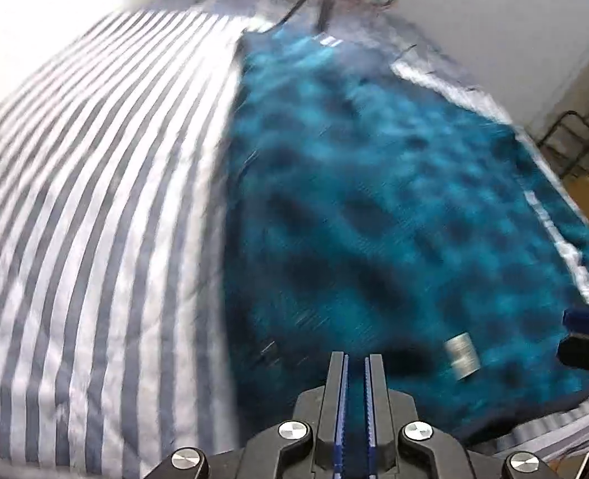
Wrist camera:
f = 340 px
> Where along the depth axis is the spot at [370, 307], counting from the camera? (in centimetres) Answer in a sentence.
From the lens, the spot at [370, 307] is about 21 cm away.
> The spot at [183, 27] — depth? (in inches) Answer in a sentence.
Looking through the camera, the spot at [183, 27] is about 22 in away.
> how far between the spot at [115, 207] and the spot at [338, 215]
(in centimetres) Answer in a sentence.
The vector from the spot at [115, 207] to the spot at [338, 215] has a length of 17 cm.
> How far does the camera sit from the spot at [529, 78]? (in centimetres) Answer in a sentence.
From the viewpoint of this photo, the spot at [529, 78] is 166 cm away.
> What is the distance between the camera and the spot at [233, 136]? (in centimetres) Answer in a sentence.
Relative to the camera, the spot at [233, 136] sits at a depth of 30 cm.
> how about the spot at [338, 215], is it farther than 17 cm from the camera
Yes.
